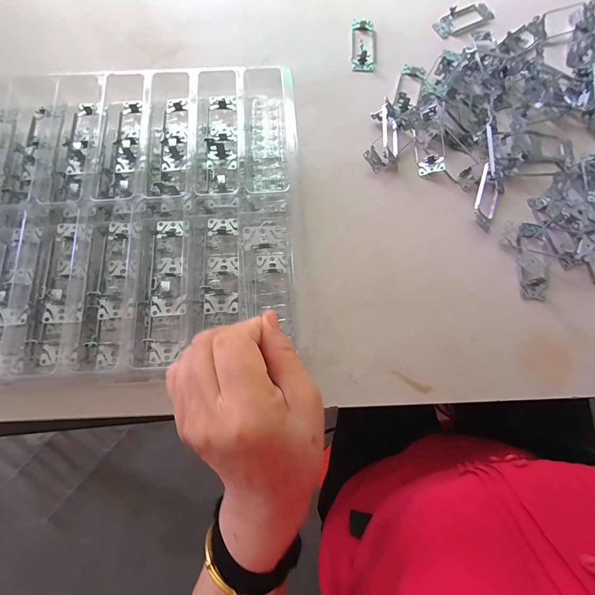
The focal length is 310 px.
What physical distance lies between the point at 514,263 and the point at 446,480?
272 mm

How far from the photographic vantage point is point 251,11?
1.638 ft

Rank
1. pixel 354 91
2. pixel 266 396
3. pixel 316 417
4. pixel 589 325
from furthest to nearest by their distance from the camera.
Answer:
pixel 354 91 → pixel 589 325 → pixel 316 417 → pixel 266 396

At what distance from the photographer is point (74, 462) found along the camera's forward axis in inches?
39.85

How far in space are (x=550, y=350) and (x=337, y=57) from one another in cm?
52.0

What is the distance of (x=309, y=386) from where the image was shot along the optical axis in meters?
0.20

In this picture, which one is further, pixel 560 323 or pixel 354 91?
pixel 354 91

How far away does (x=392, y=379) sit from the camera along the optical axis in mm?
362

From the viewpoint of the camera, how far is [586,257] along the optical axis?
37.2 cm

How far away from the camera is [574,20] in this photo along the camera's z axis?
493mm

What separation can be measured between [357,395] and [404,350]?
0.266 ft

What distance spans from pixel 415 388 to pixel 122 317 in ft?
1.07

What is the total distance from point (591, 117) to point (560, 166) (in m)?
0.09

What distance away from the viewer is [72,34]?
0.49 metres

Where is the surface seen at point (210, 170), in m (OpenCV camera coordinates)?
(-0.098, -0.143, 0.345)

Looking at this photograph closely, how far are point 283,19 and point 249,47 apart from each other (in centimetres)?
7.5

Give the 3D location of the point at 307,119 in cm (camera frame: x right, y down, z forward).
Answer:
(1.4, -26.2, 45.1)

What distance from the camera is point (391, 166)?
1.383 ft

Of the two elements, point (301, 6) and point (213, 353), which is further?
point (301, 6)

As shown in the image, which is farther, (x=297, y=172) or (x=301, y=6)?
(x=301, y=6)

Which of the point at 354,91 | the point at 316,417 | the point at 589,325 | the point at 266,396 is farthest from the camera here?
the point at 354,91

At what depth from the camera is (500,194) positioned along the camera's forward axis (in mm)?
416

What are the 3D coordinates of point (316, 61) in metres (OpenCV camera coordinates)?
(0.030, -0.376, 0.487)
